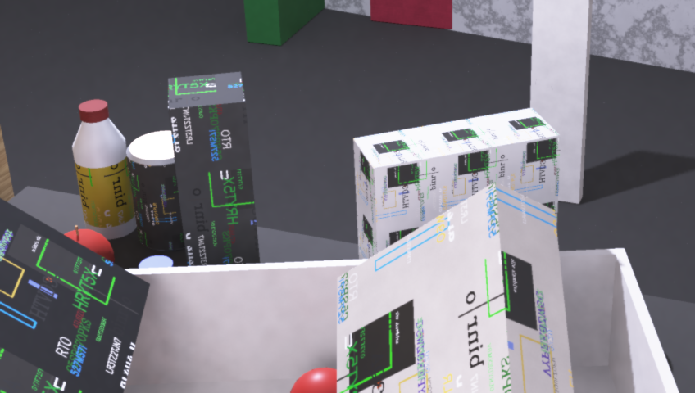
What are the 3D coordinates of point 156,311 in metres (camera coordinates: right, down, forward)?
(-0.166, 0.100, 1.110)

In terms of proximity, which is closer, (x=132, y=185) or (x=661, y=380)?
(x=661, y=380)

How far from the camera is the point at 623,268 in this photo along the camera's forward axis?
106.6 cm

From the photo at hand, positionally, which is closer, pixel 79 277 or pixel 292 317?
pixel 79 277

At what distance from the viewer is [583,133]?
3069mm

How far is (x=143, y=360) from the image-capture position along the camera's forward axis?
3.725ft

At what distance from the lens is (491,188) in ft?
2.689

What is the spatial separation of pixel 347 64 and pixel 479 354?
127.74 inches

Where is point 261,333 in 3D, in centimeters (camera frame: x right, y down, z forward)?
(-7.5, 12.0, 112.2)

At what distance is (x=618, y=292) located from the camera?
108.2cm

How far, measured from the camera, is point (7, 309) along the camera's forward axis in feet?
2.992

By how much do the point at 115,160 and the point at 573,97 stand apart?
185.5 cm

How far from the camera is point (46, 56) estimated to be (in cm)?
413.8

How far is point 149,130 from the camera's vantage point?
3624 millimetres

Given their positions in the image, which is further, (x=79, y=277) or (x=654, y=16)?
(x=654, y=16)

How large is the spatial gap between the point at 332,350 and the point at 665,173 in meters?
2.302

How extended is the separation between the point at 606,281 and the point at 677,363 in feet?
0.379

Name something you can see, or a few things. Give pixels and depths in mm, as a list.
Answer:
- box (213, 169): 1190 mm
- can (156, 191): 1313 mm
